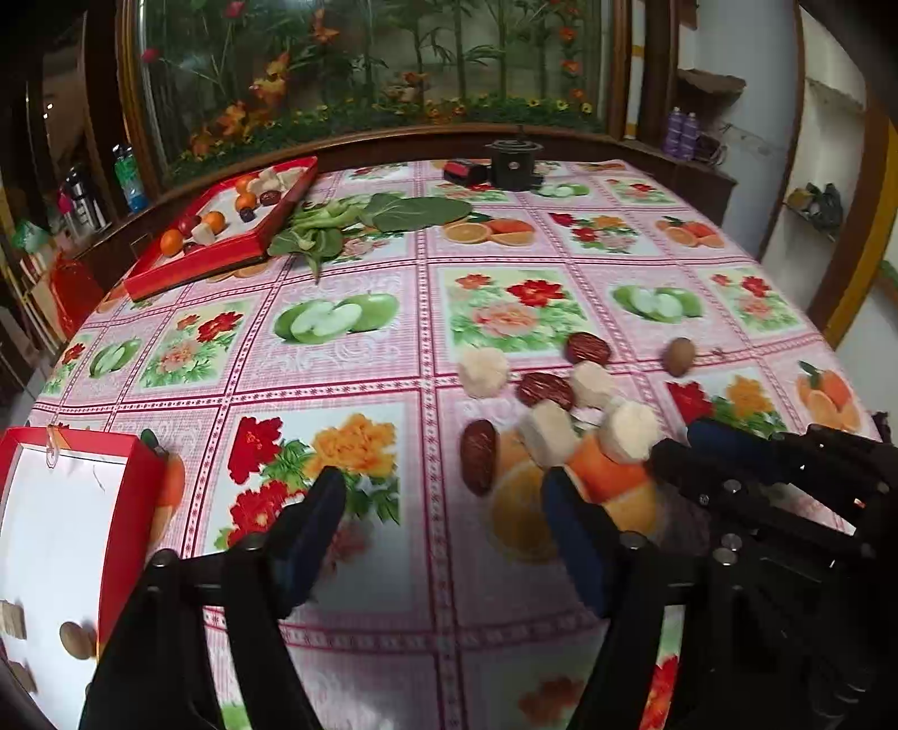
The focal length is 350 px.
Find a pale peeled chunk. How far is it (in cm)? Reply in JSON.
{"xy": [481, 366], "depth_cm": 14.6}
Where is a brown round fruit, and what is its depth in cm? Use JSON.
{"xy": [581, 346], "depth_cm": 15.2}
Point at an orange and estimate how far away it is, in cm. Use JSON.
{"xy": [463, 232], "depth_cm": 25.7}
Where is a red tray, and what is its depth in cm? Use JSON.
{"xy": [232, 252], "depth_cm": 22.9}
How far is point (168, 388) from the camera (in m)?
0.16
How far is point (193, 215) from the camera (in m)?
0.33
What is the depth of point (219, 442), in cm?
13.6
